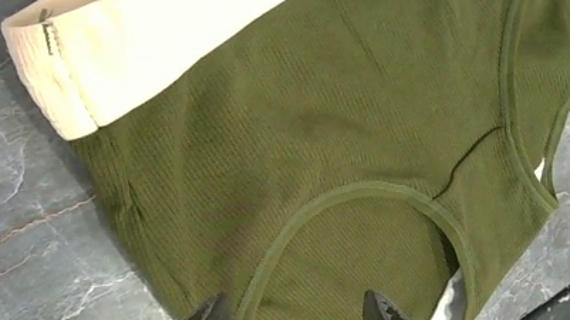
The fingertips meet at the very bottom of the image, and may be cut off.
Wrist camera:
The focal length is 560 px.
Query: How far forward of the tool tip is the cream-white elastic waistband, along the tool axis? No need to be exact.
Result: 7 centimetres
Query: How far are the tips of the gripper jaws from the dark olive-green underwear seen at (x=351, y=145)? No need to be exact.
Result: 12 centimetres
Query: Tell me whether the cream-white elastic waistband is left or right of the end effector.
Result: Left
